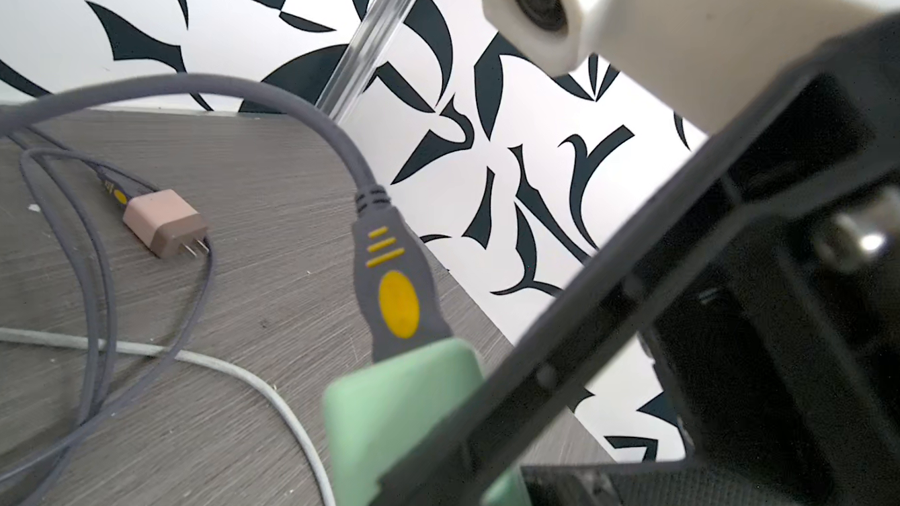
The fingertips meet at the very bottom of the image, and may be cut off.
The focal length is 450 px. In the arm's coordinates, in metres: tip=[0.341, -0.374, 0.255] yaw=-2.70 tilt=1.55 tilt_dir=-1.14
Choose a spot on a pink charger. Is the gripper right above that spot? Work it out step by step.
Pink charger: at (165, 222)
Spot straight below the gripper: (460, 502)
Error right in the image: about -0.151 m
Error up in the image: about 0.266 m
Image right, in the arm's axes = (cos(yaw), sin(yaw)) = (cos(-2.70), sin(-2.70)) = (-0.904, -0.427)
Image up, in the arm's axes = (-sin(yaw), cos(yaw)) = (0.427, -0.904)
Move = error right * image right + error up * image up = -0.151 * (-0.904, -0.427) + 0.266 * (0.427, -0.904) = (0.250, -0.176) m
New position = tip + move = (0.341, -0.374) + (0.250, -0.176) = (0.591, -0.550) m
Length of the move = sqrt(0.250^2 + (-0.176)^2) = 0.306 m
Lined up (within 0.02 m)? 0.306 >= 0.02, so no
